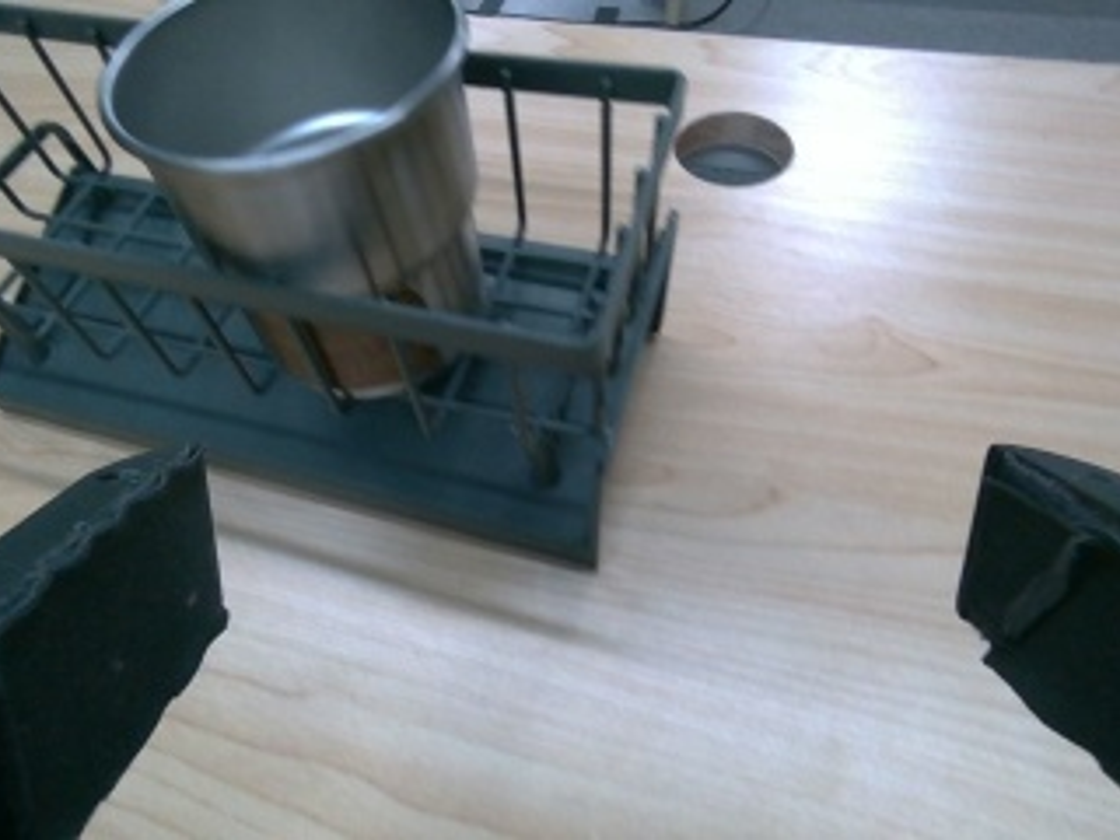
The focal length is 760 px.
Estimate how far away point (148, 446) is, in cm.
26.5
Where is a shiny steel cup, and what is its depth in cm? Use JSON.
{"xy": [285, 110], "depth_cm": 20.1}
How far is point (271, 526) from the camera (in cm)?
24.7
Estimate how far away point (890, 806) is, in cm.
18.9
